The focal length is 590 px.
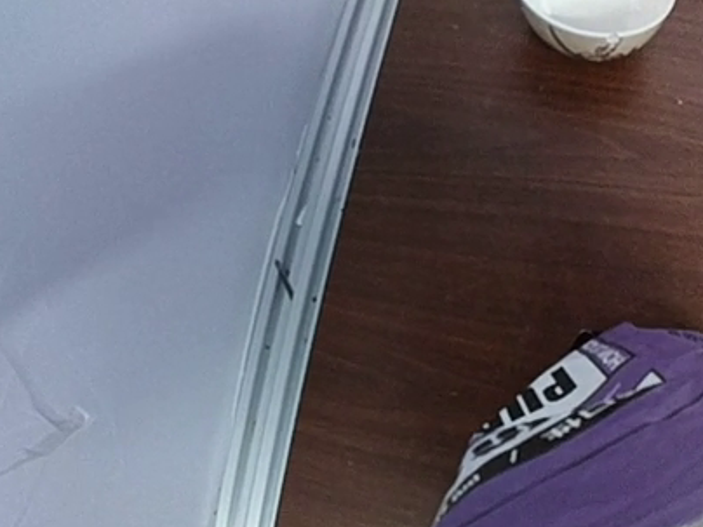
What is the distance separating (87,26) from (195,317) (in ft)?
0.659

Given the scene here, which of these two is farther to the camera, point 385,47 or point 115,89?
point 385,47

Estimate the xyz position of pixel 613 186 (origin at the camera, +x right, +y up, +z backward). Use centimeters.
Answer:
(17.9, 5.4, -37.4)

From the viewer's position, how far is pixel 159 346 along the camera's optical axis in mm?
344

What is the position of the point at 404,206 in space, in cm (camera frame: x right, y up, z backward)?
(3.7, 4.0, -40.8)

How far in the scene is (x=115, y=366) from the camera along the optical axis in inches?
12.05

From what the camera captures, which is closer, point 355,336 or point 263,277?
point 355,336

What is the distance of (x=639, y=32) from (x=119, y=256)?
1.137ft

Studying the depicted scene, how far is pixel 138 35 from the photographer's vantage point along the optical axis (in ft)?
0.921

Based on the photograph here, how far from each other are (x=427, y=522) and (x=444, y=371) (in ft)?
0.325

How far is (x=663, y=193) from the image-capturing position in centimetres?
36.3

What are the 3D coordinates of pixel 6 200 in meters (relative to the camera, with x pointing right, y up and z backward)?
(-0.148, 0.027, -0.221)

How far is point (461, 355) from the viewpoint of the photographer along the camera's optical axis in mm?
369

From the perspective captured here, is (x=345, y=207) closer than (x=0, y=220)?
No

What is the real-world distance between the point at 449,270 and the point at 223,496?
235mm

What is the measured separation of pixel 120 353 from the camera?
1.016 ft

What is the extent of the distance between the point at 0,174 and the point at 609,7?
1.363 ft

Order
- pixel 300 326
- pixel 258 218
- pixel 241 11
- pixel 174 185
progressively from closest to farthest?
pixel 174 185 < pixel 241 11 < pixel 300 326 < pixel 258 218

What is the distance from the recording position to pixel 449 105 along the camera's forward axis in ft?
1.386

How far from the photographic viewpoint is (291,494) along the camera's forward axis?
37.2 centimetres

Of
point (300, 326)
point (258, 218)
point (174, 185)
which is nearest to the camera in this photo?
point (174, 185)

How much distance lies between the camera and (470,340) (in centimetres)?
37.1

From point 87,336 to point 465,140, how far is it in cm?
28.3
